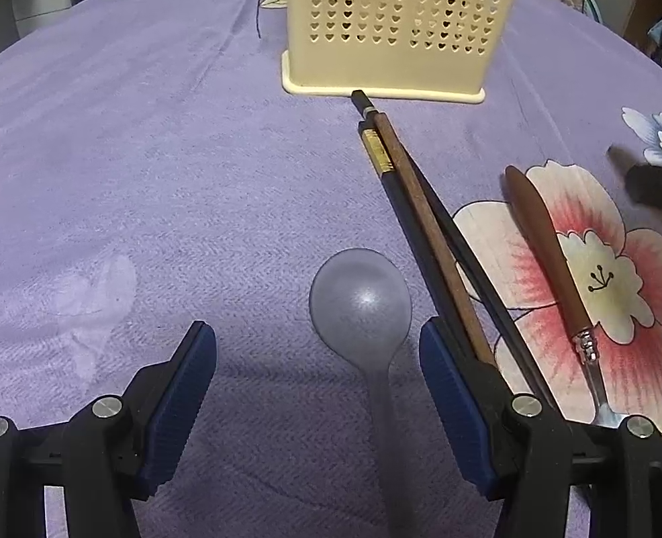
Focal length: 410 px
The translucent plastic spoon @ (364, 314) appears at a camera distance of 14 centimeters.
The wooden-handled knife @ (552, 267) is at a depth of 16 centimeters.
The point at (648, 293) has a depth from the camera of 16 centimeters.
In this image, the depth of the floral purple tablecloth @ (116, 187) is roughly 17 centimeters.
distance from the translucent plastic spoon @ (364, 314) to the wooden-handled knife @ (552, 267) is roughly 9 centimeters
The distance from the camera to the point at (272, 168) comes out to 19 centimeters.
